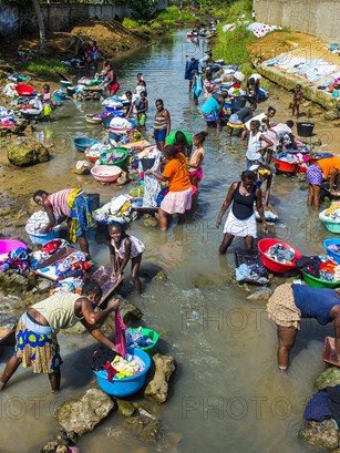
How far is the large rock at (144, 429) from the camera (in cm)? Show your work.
Edges: (127, 423), (161, 432)
Actual size ≈ 36.1 cm
Size in the image = √((161 - 127)² + (432 - 423)²) = 35 px
Focal length ≈ 470 px
Distance = focal length × actual size / size in the image = 470 × 36.1 / 35 = 484.8 cm
